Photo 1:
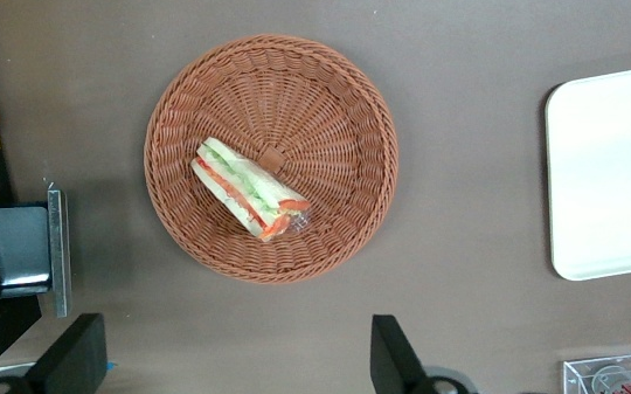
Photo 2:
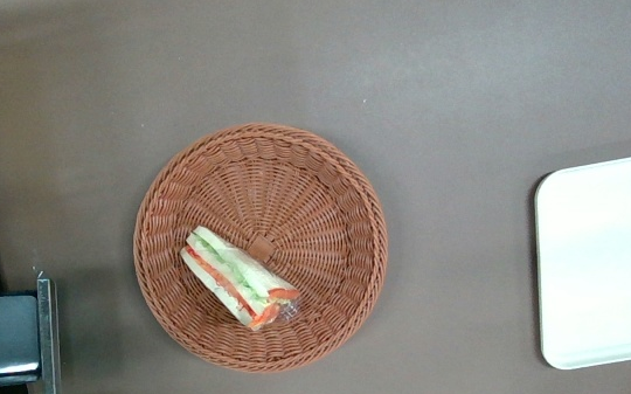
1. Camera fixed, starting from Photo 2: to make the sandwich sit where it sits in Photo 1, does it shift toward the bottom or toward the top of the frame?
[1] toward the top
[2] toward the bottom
1
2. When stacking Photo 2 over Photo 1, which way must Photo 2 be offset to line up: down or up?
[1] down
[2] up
2
